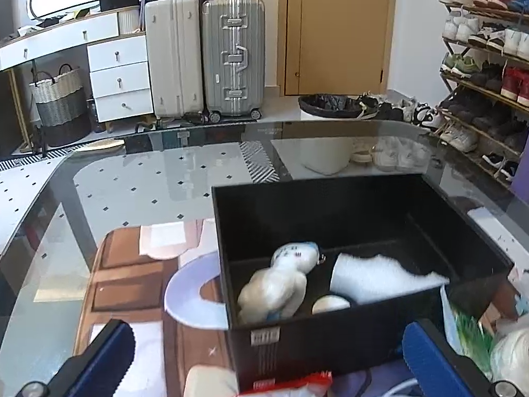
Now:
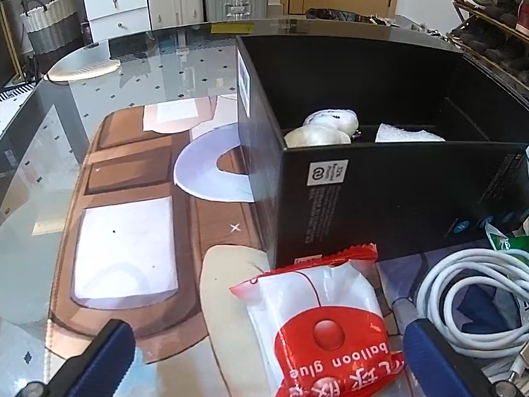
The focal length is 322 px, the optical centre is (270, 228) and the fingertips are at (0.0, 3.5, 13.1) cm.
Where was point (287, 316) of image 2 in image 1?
out of view
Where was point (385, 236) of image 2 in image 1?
[336, 360]
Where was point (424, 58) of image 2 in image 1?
[383, 185]
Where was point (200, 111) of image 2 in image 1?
[188, 237]
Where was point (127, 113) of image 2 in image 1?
[126, 233]
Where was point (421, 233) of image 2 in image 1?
[362, 357]
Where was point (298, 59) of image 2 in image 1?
[264, 202]
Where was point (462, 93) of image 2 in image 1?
[422, 209]
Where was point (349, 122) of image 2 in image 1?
[309, 258]
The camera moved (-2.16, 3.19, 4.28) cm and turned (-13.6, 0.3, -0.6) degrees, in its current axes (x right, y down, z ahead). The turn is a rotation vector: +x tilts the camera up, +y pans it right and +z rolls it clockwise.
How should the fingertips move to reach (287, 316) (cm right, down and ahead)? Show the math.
Match in image 1: out of view, so can't triangulate
Depth: about 11.4 cm
Right of the camera = (x - centre x) * depth / focal length = (287 - 270) * 11.4 / 322 = 0.6 cm
Down from the camera = (y - centre y) * depth / focal length = (316 - 228) * 11.4 / 322 = 3.1 cm
From the fingertips = (right, down, depth) - fingertips = (0.6, 3.1, 11.4) - (0.0, 3.5, 13.1) = (0.6, -0.4, -1.7) cm
Between the fingers? yes
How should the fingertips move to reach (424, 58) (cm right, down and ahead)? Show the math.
Match in image 1: (383, 185)
Lens distortion: too large to triangulate
Depth: about 19.0 cm
Right of the camera: about 11.1 cm
Down from the camera: about -12.2 cm
From the fingertips = (right, down, depth) - fingertips = (11.1, -12.2, 19.0) - (0.0, 3.5, 13.1) = (11.1, -15.7, 5.9) cm
Between the fingers? no
